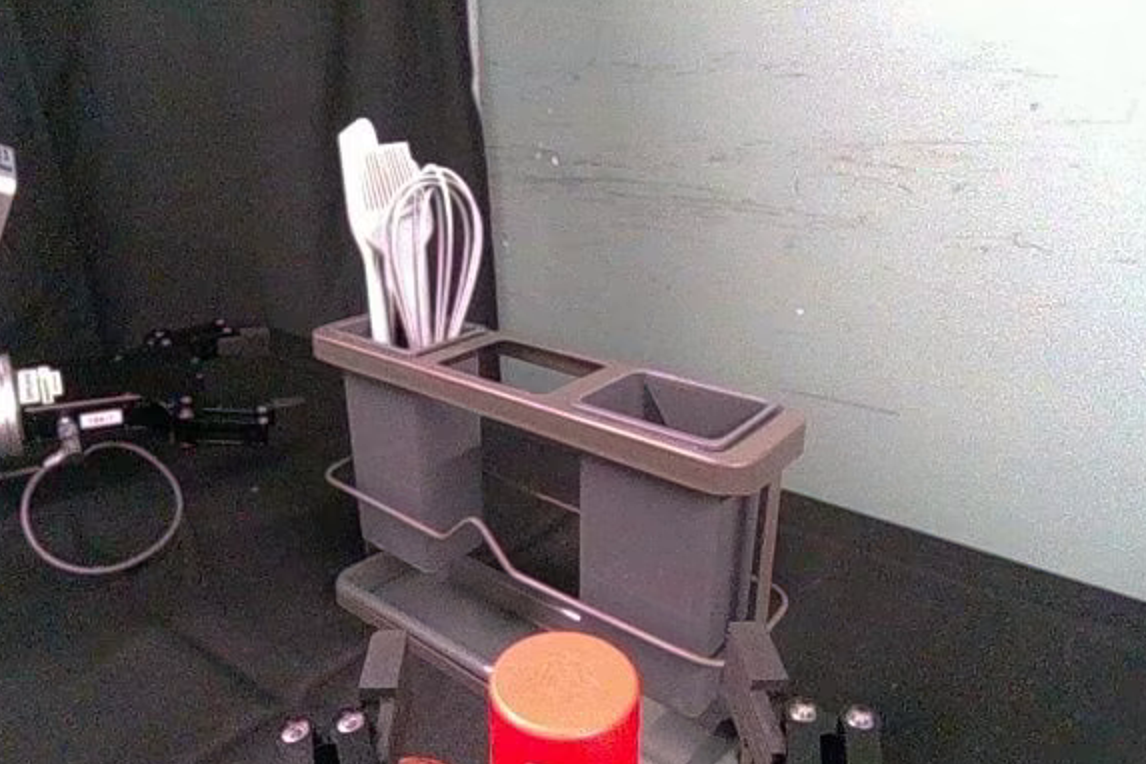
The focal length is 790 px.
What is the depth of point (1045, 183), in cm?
64.9
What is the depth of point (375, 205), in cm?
37.1
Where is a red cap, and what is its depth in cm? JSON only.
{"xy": [561, 723], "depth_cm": 13.7}
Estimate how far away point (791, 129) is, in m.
0.769
